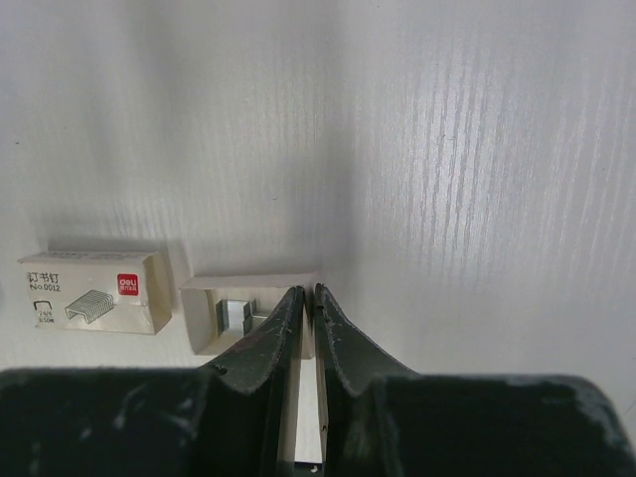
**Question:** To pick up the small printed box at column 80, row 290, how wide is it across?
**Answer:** Approx. 3.2 cm.

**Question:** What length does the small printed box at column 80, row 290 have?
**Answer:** Approx. 5.5 cm.

